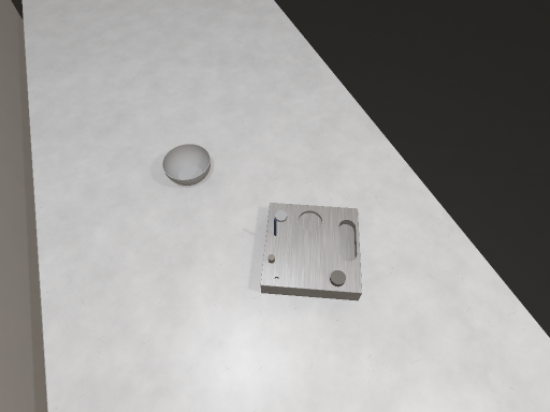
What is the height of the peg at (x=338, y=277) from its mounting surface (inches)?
0.4

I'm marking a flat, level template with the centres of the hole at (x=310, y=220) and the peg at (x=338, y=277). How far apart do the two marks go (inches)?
4.8

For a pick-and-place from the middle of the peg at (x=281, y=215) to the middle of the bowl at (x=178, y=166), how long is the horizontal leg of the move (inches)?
9.1

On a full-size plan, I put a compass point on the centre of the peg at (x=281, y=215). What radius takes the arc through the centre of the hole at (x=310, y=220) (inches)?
2.1

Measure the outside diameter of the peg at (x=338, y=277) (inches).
1.0

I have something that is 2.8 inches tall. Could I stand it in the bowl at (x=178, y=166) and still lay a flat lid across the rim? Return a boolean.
False

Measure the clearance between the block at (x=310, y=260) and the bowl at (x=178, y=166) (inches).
5.8

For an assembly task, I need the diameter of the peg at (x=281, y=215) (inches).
0.9

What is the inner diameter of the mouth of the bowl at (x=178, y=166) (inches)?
3.8

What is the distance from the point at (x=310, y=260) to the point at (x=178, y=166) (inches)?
14.1

